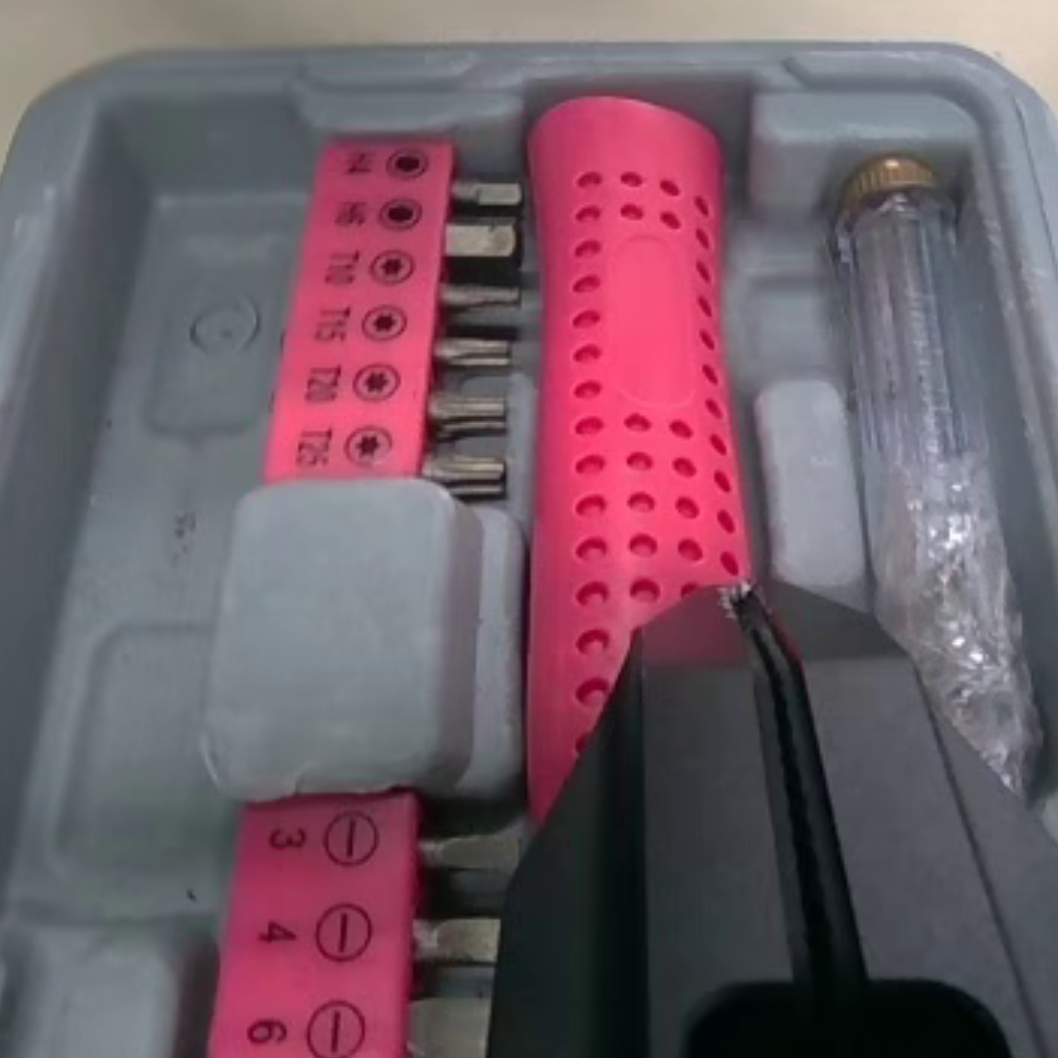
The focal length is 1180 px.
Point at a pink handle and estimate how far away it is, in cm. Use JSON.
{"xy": [640, 510], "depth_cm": 11.6}
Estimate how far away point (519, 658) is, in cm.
11.4
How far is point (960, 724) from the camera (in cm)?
10.8
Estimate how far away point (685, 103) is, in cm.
14.4
